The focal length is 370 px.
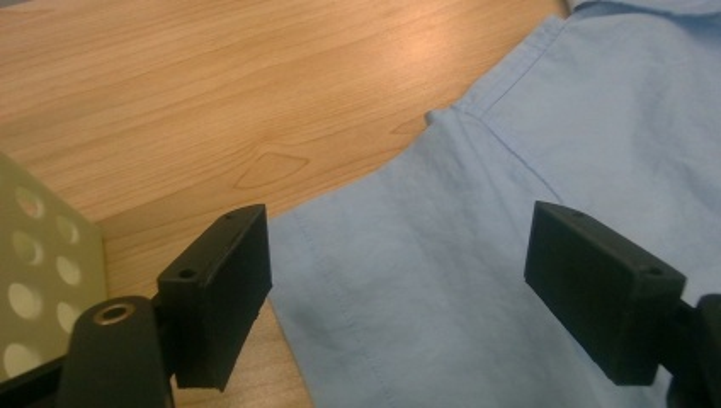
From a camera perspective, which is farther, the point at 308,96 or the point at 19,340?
the point at 308,96

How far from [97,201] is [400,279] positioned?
123mm

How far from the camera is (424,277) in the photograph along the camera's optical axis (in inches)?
4.94

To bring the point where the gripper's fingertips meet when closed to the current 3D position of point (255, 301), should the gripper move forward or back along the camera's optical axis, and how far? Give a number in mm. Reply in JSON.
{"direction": "back", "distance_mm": 27}

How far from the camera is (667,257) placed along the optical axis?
0.13 meters

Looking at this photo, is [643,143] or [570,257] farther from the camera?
[643,143]

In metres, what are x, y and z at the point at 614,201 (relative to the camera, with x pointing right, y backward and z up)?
(0.096, -0.138, 0.001)

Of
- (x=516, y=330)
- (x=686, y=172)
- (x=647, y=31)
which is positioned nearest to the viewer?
(x=516, y=330)

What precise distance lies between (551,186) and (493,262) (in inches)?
1.65

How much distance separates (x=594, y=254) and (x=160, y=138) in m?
0.17

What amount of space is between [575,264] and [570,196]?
0.07 m

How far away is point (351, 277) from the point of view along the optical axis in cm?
12.6

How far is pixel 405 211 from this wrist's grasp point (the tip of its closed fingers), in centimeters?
2.7

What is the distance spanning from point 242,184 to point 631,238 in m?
0.15

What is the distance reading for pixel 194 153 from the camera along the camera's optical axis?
0.16 m

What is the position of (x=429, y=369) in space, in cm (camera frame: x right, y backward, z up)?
(2.1, -11.1, -5.0)

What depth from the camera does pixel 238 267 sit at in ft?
0.25

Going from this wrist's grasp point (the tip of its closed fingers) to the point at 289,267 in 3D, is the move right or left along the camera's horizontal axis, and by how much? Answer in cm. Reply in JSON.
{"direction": "left", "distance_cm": 3.5}

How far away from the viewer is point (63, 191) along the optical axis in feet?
0.49

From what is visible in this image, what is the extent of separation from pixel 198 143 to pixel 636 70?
20.5cm

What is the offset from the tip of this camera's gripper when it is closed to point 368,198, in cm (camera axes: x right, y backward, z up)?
(-0.7, -3.0, 0.9)

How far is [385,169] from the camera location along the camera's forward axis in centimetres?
14.9

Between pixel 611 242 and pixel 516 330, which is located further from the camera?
pixel 516 330

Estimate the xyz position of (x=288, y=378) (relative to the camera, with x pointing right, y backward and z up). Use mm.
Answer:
(-21, -111, -53)

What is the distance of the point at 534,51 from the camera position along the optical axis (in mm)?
182

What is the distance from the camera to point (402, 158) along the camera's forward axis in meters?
0.15

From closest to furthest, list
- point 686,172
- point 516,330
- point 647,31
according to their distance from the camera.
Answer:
1. point 516,330
2. point 686,172
3. point 647,31
